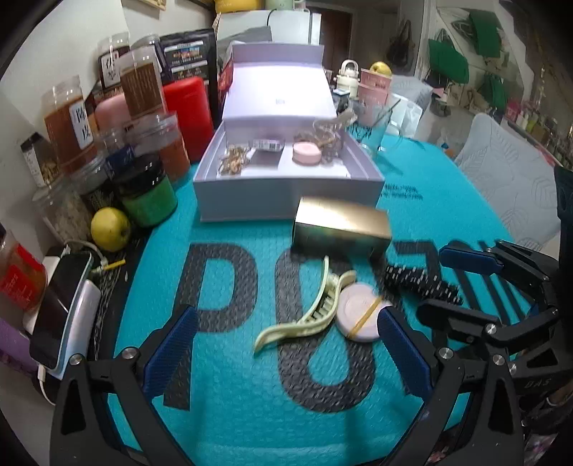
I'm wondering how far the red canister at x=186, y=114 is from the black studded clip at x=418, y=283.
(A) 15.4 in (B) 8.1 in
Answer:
A
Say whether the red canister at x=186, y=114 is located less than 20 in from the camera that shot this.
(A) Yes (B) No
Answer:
A
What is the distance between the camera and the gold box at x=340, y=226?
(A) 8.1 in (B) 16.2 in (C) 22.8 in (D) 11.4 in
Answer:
A
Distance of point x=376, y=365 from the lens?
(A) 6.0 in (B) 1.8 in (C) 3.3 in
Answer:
A
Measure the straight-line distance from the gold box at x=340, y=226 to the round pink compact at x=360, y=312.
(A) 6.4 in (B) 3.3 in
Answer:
B
